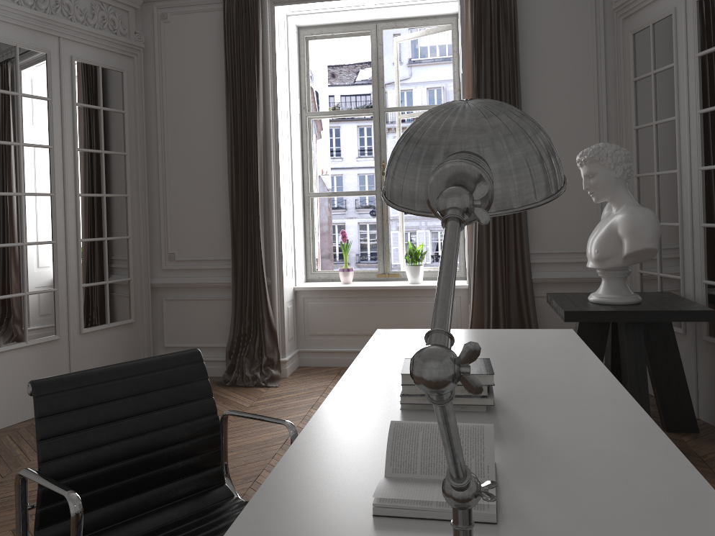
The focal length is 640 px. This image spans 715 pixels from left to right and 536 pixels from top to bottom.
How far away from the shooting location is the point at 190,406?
1.83m

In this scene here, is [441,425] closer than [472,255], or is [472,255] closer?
[441,425]

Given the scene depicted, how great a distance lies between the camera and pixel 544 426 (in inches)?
65.4

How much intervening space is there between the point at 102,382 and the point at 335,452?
65 centimetres

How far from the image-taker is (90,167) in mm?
4714

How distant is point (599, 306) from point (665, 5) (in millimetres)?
2002

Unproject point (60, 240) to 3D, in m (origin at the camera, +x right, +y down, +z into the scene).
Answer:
(-2.11, -0.20, 4.50)

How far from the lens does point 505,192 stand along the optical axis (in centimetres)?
68

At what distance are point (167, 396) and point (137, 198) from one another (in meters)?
3.70

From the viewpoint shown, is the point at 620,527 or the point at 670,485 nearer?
the point at 620,527

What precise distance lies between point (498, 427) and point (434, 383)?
4.30ft

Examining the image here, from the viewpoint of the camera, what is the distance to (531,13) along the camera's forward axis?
15.3 ft

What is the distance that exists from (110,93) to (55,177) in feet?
2.83

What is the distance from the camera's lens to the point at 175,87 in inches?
204

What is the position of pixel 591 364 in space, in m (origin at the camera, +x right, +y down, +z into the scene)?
(0.82, 0.34, 2.27)

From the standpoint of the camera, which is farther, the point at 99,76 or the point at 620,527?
the point at 99,76

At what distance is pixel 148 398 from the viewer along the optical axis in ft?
5.76

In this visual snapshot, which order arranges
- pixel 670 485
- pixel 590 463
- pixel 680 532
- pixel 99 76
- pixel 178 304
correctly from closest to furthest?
pixel 680 532 < pixel 670 485 < pixel 590 463 < pixel 99 76 < pixel 178 304

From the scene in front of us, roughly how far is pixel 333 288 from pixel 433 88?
403cm

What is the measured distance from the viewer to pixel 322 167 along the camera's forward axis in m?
8.52

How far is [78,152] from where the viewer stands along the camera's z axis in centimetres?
460

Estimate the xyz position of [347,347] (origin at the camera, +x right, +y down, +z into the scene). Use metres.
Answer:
(-0.08, 0.68, 5.50)

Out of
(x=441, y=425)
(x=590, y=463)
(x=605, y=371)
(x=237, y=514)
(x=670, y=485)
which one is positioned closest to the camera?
(x=441, y=425)
